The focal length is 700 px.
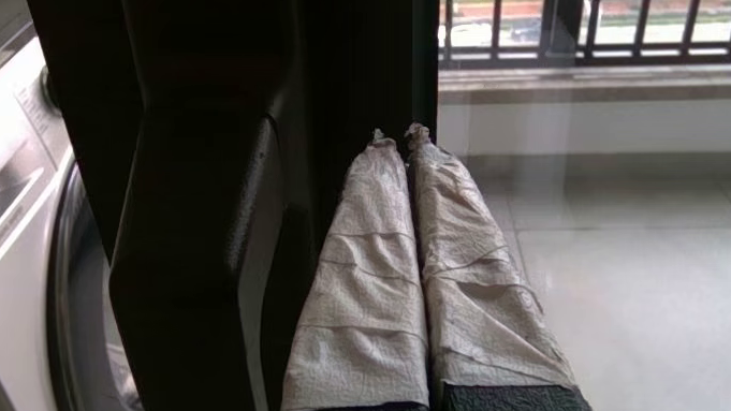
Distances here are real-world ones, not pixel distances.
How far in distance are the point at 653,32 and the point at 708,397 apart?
49.61 inches

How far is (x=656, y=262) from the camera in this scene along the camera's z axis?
76.61 inches

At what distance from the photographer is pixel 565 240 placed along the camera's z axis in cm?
203.0

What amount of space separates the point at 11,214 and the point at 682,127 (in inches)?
85.60

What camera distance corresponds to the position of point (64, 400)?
0.753m

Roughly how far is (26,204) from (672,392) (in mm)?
1408

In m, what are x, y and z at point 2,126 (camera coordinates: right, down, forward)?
(-0.358, -0.079, 0.672)

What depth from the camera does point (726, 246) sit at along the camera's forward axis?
78.53 inches

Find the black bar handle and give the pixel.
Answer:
[193, 236]

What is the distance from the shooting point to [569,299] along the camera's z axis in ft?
5.990

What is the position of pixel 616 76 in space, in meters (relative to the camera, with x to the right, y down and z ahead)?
(0.798, -0.412, 2.242)

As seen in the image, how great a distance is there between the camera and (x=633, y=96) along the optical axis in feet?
7.350

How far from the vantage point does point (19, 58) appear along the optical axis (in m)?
0.727

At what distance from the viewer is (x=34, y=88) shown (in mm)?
723

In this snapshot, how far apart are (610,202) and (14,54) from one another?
1.842 m
